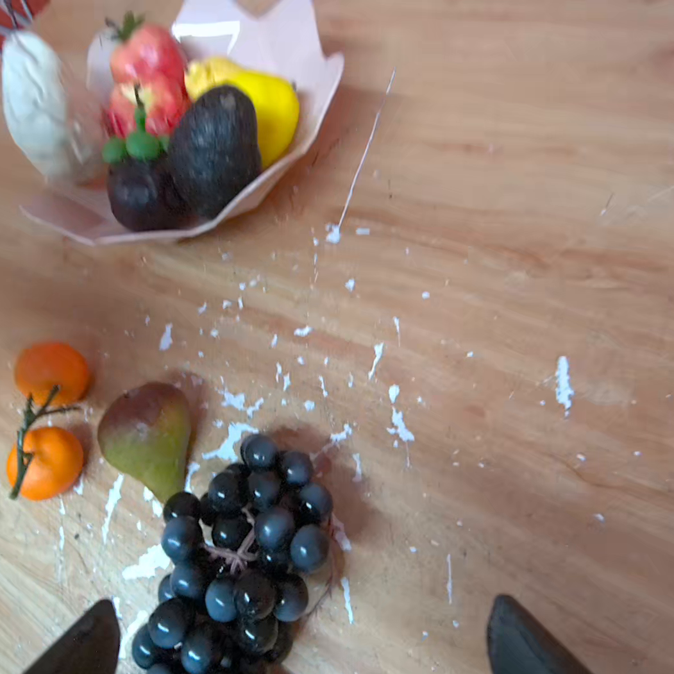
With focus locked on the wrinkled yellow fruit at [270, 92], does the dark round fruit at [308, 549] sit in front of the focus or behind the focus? in front of the focus
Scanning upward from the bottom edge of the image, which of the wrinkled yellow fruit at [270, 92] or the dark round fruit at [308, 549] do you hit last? the wrinkled yellow fruit
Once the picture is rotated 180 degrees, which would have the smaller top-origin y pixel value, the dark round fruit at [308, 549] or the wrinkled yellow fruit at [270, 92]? the dark round fruit
